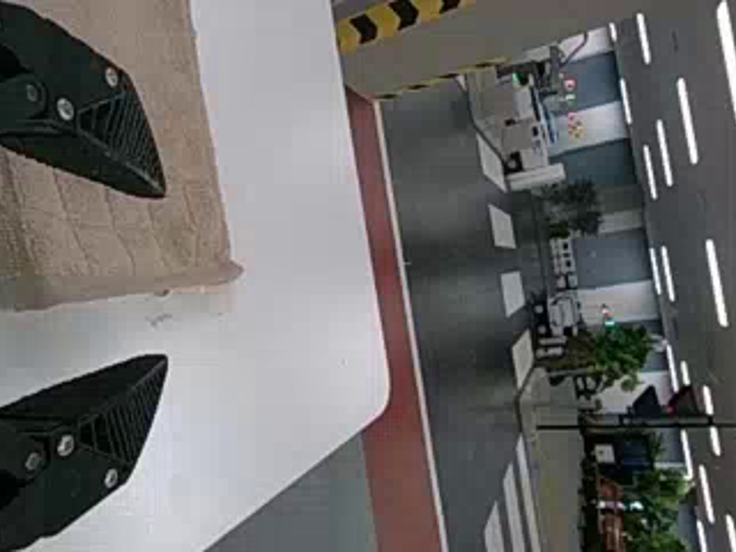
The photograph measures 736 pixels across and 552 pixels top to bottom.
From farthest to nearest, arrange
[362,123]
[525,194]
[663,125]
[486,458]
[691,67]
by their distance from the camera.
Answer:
[525,194] > [663,125] > [691,67] > [486,458] > [362,123]

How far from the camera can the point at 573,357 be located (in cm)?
835.5

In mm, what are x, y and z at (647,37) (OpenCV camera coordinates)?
(5023, -4292, 9137)

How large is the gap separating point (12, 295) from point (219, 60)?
0.814 ft

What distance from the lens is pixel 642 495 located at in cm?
1182.9

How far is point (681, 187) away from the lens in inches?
342.28

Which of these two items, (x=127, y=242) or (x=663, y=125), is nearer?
(x=127, y=242)

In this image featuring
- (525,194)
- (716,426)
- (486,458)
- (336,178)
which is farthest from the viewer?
(525,194)

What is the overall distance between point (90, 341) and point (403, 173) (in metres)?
3.396

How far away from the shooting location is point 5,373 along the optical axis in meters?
0.212

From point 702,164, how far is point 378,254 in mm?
6533

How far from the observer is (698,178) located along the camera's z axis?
24.773 feet

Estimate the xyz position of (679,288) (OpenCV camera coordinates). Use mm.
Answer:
(6385, 260, 10482)

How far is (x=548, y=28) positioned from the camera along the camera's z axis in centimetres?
241.9

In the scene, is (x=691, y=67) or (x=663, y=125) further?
(x=663, y=125)

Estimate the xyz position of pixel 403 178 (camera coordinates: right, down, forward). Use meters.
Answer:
(0.246, -0.686, 3.522)

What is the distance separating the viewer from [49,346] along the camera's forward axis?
0.232m

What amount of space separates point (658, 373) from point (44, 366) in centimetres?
1552.8

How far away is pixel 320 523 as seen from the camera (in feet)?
6.284

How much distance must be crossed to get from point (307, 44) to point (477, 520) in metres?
4.030

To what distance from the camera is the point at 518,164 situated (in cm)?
898.4

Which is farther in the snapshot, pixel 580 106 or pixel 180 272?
pixel 580 106

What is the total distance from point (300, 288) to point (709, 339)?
10.080m
